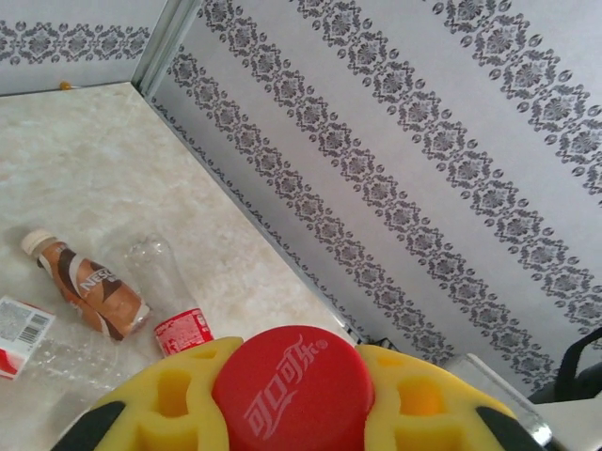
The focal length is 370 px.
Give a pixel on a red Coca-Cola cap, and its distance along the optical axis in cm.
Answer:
(292,391), 6.7 cm

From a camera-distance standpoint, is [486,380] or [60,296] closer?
[486,380]

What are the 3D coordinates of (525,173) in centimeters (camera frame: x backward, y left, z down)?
(-53.5, -33.7, -8.1)

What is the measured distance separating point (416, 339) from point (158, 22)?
0.77 m

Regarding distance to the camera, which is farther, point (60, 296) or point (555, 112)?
point (555, 112)

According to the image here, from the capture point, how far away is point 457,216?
0.60 metres

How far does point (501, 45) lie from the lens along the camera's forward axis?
48.3cm

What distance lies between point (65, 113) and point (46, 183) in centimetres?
14.6

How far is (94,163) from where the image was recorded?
1.825 feet

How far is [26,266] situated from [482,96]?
24.67 inches

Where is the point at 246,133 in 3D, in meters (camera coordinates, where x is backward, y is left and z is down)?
(-0.714, 0.092, -0.183)

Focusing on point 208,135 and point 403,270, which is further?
point 208,135

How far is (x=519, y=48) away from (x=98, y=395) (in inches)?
26.03

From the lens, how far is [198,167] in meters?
0.70

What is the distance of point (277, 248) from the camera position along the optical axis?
0.77 m

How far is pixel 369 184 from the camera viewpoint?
2.128 feet

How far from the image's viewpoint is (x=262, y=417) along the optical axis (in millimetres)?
62

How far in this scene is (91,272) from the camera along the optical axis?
0.41 metres
